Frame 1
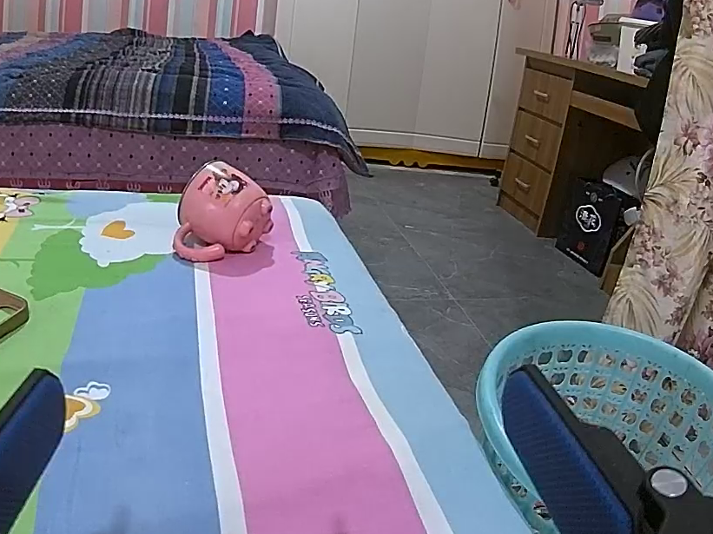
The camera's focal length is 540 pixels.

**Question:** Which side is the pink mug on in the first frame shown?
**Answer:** Left

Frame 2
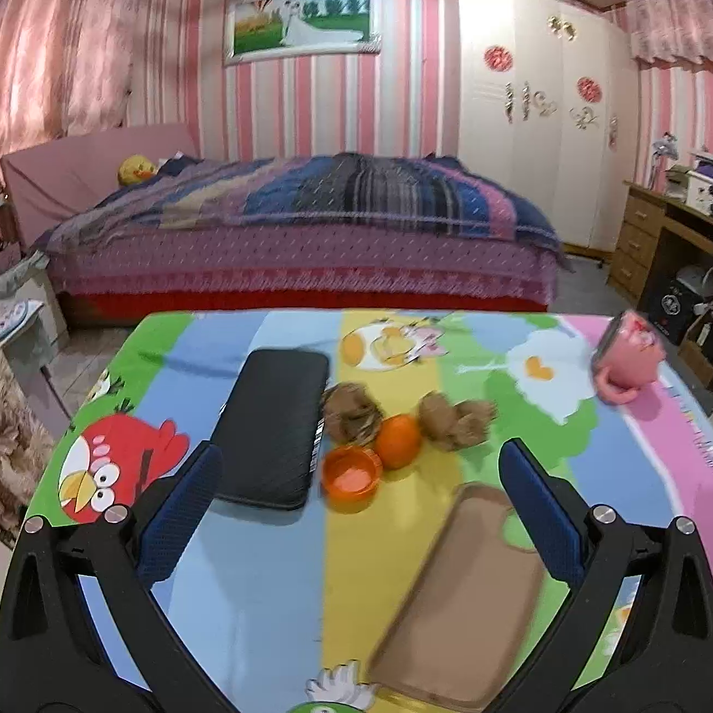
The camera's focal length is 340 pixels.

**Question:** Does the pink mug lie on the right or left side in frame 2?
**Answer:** Right

